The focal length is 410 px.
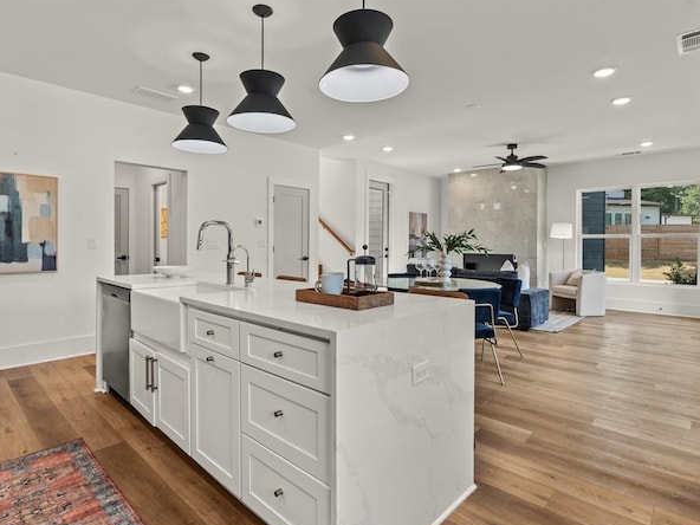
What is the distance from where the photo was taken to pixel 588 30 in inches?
119

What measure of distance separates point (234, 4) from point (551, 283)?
6811 mm

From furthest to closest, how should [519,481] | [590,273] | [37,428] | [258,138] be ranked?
[590,273] → [258,138] → [37,428] → [519,481]

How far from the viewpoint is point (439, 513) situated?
5.59 feet

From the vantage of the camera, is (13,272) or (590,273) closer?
(13,272)

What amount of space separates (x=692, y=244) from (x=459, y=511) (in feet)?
25.0

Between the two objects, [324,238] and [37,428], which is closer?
[37,428]

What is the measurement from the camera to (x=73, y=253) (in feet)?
13.5

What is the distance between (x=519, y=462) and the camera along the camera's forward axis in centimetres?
219

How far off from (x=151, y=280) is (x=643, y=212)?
821 centimetres

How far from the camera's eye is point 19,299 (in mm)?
3788

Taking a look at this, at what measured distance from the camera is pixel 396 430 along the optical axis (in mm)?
1471

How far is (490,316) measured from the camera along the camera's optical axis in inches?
137

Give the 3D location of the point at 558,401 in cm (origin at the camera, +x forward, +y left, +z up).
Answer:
(306, -153, -102)

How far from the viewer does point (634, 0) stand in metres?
2.68

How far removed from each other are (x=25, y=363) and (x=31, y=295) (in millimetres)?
646

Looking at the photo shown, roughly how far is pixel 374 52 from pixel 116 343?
8.23ft

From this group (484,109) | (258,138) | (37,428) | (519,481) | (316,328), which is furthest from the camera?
(258,138)

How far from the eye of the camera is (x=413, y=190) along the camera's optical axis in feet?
30.2

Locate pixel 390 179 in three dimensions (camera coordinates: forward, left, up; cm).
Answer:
(842, -82, 169)

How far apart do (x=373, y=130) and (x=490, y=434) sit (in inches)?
169

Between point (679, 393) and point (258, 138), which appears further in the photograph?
point (258, 138)

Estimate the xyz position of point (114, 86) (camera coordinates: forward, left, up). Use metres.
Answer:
(3.99, 2.30, 1.71)
